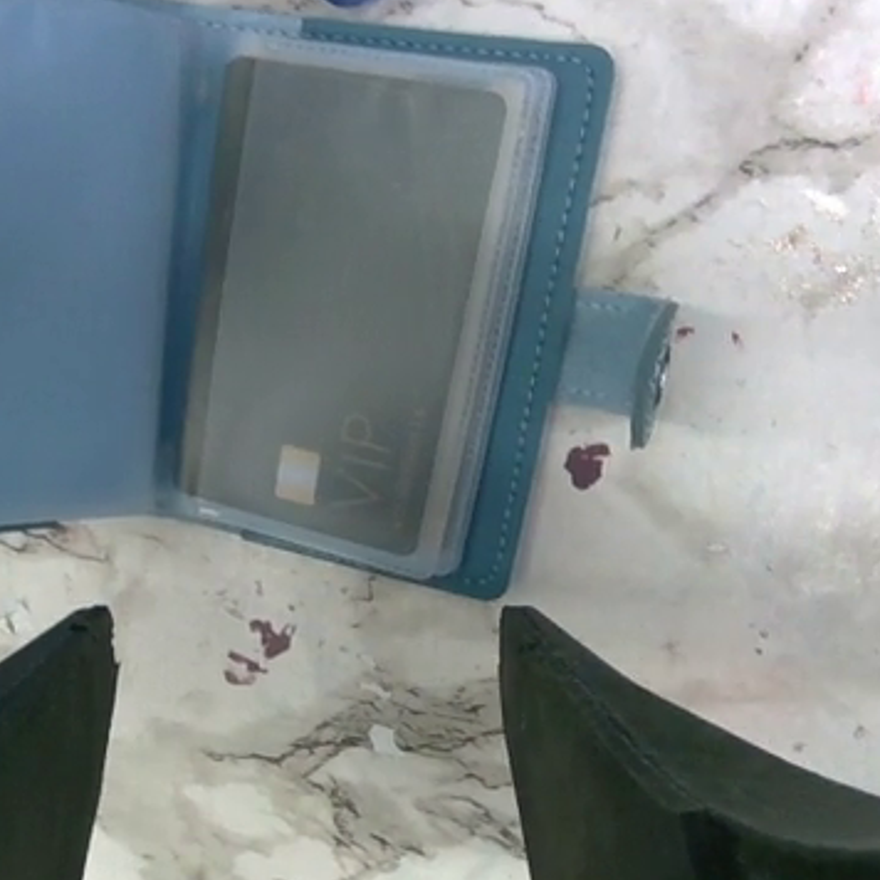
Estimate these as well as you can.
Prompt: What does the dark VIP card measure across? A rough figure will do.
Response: Maybe 2 in.

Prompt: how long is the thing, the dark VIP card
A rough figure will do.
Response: Around 3 in, longest side.

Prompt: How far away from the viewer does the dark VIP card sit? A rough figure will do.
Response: Its depth is about 7 in.

